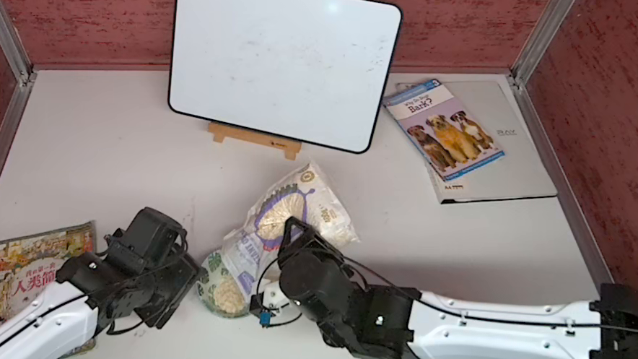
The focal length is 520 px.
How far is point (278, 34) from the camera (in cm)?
95.3
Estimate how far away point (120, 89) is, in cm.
121.0
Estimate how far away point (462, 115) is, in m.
1.116
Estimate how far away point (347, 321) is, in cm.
59.1
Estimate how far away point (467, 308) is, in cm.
53.8
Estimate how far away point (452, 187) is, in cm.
101.1
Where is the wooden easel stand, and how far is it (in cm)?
(290, 148), 105.7 cm
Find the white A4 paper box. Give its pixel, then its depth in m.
(522, 167), 1.078 m
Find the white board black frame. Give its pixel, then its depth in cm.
(312, 66), 98.3 cm
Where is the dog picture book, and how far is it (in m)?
(456, 144), 1.075 m
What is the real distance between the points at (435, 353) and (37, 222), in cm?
73.5
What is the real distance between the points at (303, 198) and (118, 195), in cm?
41.5
